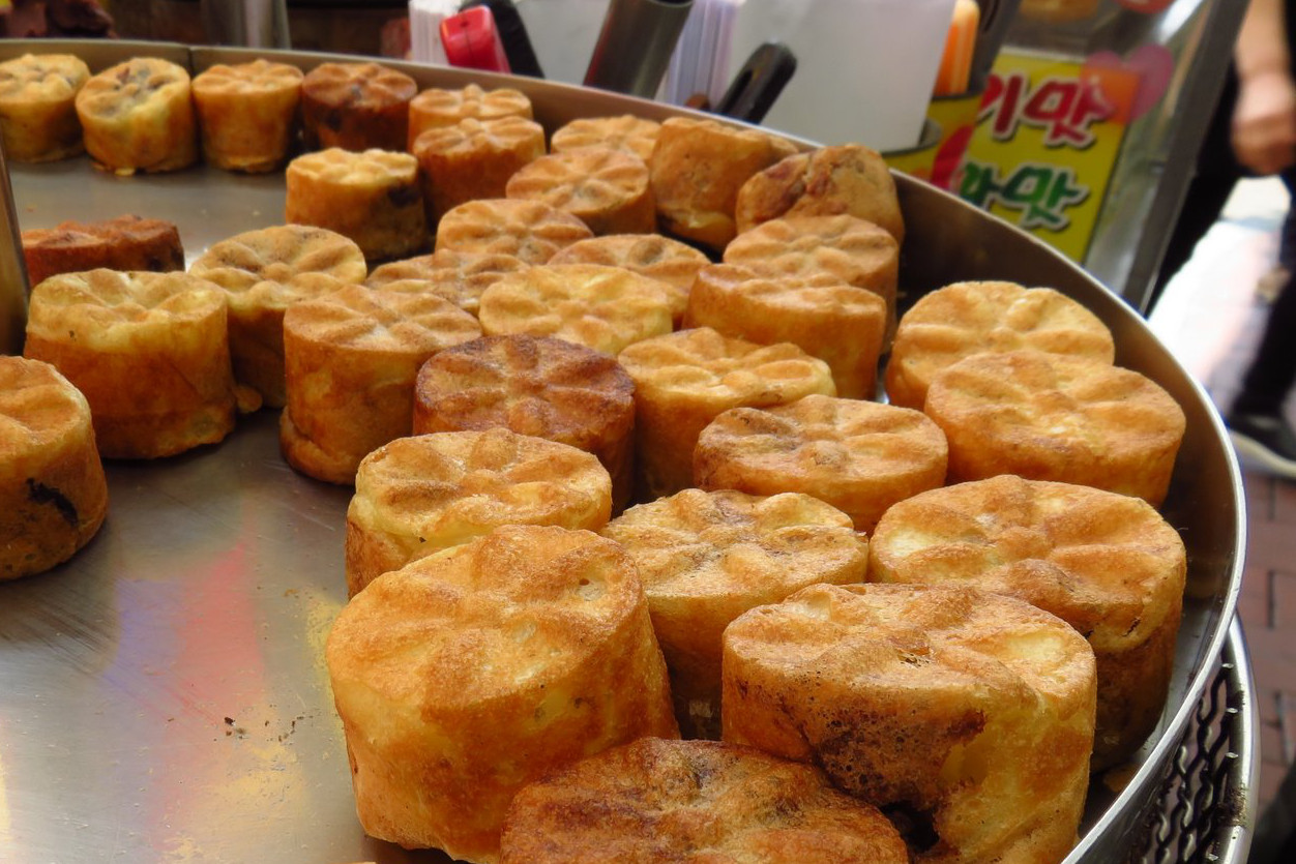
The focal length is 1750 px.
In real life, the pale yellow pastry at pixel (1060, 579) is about 6.8 cm long.
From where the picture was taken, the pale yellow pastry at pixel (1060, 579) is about 39.6 cm away.
